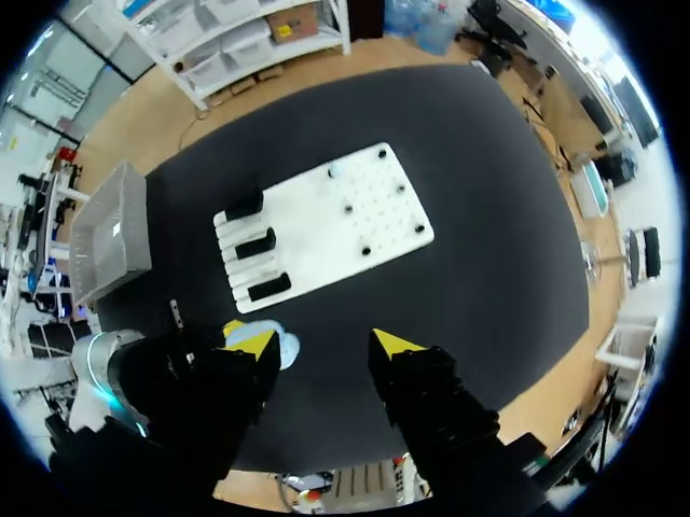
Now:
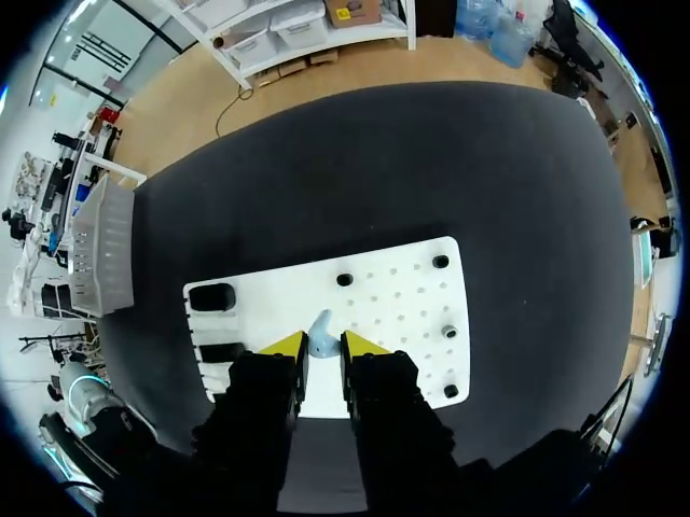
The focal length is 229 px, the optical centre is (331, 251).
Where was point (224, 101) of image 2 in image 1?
[183, 124]
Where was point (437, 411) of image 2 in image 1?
[421, 253]
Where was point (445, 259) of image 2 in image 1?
[384, 152]
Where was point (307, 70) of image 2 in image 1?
[257, 86]
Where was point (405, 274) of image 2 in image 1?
[365, 165]
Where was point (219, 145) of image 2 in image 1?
[228, 126]
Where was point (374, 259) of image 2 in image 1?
[346, 160]
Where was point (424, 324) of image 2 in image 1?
[385, 189]
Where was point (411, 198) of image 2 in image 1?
[359, 131]
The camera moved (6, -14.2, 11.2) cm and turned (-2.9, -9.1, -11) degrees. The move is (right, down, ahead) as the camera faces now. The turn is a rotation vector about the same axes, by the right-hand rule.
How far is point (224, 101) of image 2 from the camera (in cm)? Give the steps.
In image 1: (183, 124)
Lens distortion: too large to triangulate
Depth by eye ≈ 127.4 cm
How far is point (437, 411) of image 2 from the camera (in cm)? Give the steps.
In image 1: (421, 253)
Lens distortion: too large to triangulate
Depth by eye ≈ 16.5 cm
